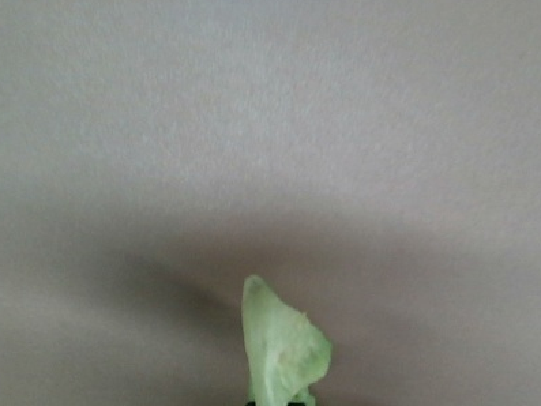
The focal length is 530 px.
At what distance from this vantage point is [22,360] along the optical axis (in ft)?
0.56

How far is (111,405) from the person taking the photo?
172mm

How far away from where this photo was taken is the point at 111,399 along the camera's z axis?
0.17 m

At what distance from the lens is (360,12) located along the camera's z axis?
0.548 feet

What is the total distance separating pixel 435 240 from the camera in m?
0.17

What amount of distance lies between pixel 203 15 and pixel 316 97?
4.2 cm

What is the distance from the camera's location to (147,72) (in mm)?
169

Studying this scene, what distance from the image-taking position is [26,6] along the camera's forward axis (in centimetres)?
16.9

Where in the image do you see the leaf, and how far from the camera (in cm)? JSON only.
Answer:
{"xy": [284, 345], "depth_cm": 14.9}

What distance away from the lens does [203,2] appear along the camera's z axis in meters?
0.17

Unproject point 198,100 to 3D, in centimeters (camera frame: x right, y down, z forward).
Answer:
(-2.2, -3.1, 16.9)

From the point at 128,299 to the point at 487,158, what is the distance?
0.407 feet

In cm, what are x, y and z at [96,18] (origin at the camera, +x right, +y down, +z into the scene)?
(-5.2, -5.6, 16.9)

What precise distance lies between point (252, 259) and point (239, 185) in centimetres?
2.4

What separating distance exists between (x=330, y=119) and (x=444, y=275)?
63mm
